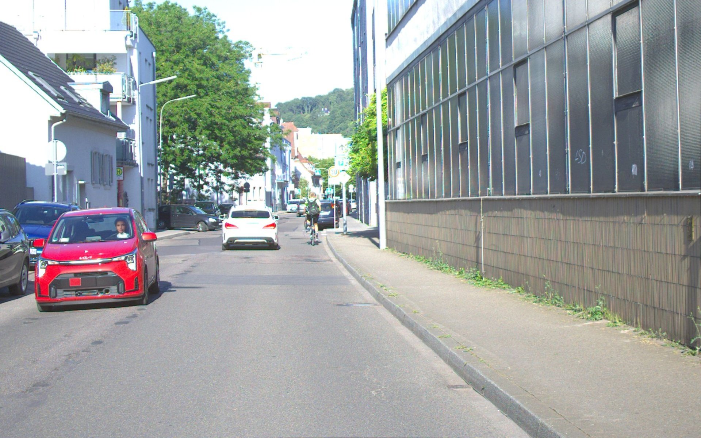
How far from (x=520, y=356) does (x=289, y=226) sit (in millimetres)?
27804

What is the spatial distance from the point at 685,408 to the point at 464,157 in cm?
1588

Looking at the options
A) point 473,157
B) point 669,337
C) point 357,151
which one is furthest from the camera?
point 357,151

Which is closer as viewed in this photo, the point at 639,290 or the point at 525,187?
the point at 639,290

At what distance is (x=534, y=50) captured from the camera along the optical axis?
56.0 ft

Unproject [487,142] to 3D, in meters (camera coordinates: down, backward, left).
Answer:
(-1.19, -21.02, -2.35)

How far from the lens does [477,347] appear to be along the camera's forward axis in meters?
12.0

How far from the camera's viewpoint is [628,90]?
1302cm

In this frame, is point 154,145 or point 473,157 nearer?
point 473,157

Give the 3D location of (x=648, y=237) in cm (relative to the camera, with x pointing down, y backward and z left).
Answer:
(22, -1202, -289)

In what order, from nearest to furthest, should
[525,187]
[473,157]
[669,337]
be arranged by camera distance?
[669,337] → [525,187] → [473,157]

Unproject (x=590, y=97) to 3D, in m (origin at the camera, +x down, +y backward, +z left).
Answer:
(-1.35, -14.54, -2.82)

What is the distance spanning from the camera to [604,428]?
7.59m

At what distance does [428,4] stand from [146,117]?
33.7 m

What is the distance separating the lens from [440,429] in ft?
27.5

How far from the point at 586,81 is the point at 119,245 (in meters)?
7.60

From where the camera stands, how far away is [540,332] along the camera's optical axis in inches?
515

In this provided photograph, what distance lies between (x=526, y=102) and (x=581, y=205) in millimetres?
3792

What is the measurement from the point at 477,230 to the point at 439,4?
691 centimetres

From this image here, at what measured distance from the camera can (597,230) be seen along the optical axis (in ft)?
45.6

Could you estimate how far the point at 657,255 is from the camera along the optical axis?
1172cm

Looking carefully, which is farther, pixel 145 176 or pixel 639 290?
pixel 145 176

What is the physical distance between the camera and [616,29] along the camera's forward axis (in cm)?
1317
